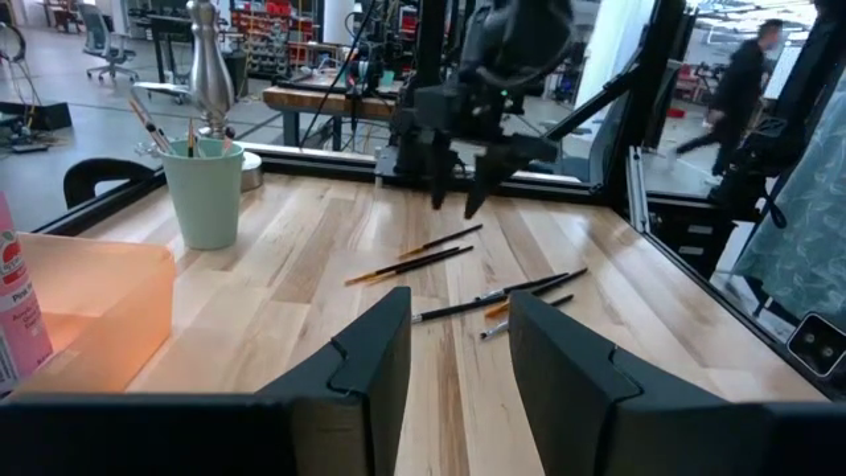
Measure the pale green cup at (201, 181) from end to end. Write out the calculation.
Actual span ≈ 12.3 cm
Edges: (201, 139), (201, 249)
Apparent span = 249 - 139 = 110 px
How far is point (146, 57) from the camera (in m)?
4.63
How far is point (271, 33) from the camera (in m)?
3.88
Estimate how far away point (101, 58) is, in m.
4.64
